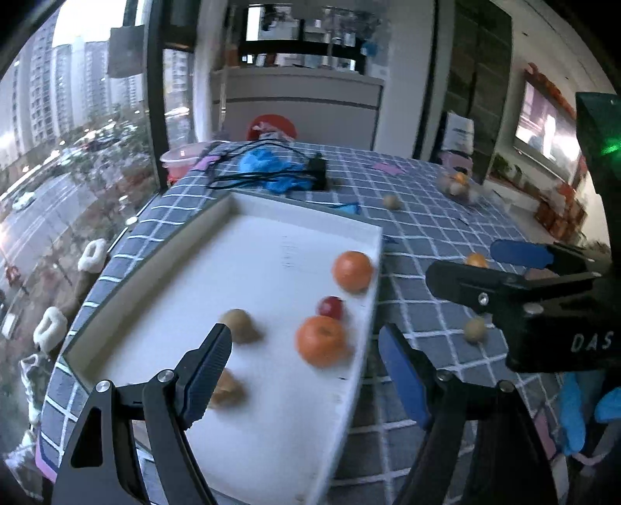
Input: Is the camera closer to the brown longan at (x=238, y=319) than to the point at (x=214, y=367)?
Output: No.
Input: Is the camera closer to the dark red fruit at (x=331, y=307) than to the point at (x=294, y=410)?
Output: No.
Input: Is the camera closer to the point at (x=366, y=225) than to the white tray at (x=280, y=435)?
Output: No.
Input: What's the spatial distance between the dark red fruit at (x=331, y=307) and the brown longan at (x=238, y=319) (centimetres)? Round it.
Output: About 7 centimetres.
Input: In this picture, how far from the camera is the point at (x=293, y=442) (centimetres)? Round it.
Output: About 12 centimetres.
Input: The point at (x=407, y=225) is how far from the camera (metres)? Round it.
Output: About 0.34 metres.
